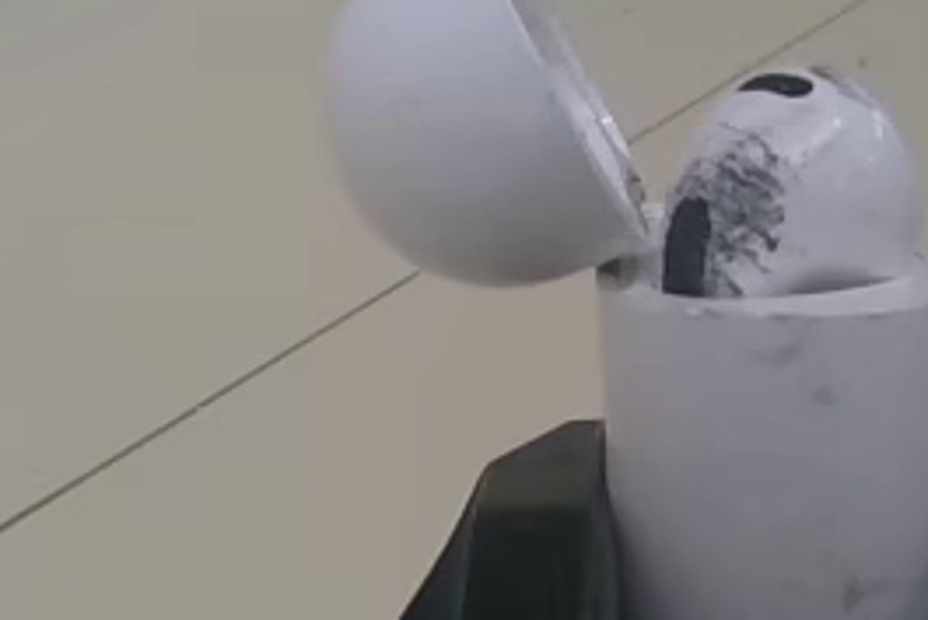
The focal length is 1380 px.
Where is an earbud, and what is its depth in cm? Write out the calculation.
Position in the image: (796, 183)
Edges: (677, 183), (915, 183)
Size in pixels = 915 - 677 = 238 px
True size ≈ 1.3 cm
Depth = focal length · true size / size in pixels = 1380 · 1.3 / 238 = 7.5 cm
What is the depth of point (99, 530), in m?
0.231
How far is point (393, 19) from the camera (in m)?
0.073
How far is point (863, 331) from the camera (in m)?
0.070
